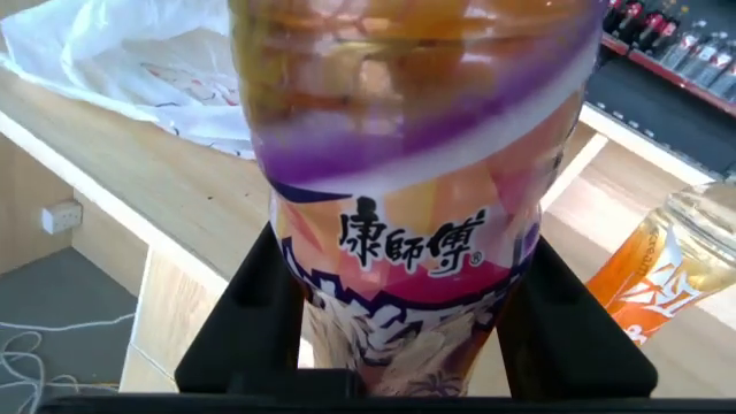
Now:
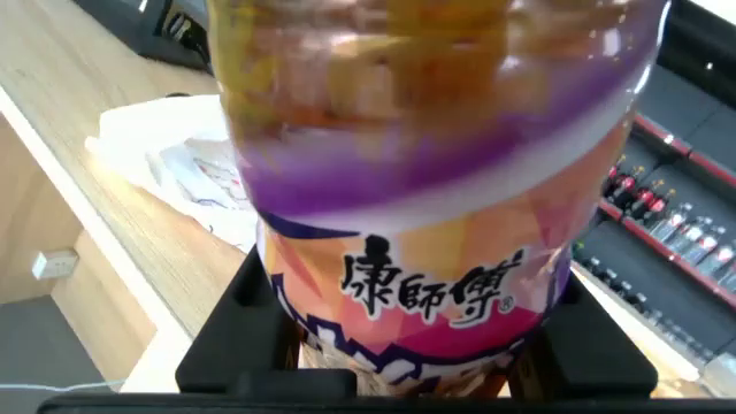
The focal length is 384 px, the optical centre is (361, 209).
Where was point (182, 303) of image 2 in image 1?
[164, 212]
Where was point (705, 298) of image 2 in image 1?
[717, 121]
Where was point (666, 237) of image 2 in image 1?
[676, 63]
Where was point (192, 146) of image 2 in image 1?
[133, 49]
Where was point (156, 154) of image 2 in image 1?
[90, 60]
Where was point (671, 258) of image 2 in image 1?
[681, 85]
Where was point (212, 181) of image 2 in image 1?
[168, 84]
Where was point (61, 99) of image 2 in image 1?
out of view
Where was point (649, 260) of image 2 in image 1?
[657, 93]
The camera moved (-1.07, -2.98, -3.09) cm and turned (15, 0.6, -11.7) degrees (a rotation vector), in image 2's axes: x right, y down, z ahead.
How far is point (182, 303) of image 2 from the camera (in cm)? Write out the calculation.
Same point in image 1: (164, 212)
Lens distortion: small
Corrected for the turn = (164, 212) rotated by (-15, -0.6, 11.7) degrees = (147, 272)
Shift in x = 147 - 182 = -35 px
Pixels from centre = 147 - 361 = -214 px
Depth = (focal length * move right - pixels from centre * move ahead) / shift = (384 * (-1.07) - (-214) * (-3.09)) / (-35) = (-410.88 - 661.26) / (-35) = -1072.14 / (-35) = 30.6 cm
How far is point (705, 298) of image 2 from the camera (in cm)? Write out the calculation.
Same point in image 1: (717, 121)
Lens distortion: small
Corrected for the turn = (717, 121) rotated by (-15, -0.6, 11.7) degrees = (710, 295)
Shift in x = 710 - 705 = 5 px, too small to triangulate
Estimated depth ≈ 168.8 cm
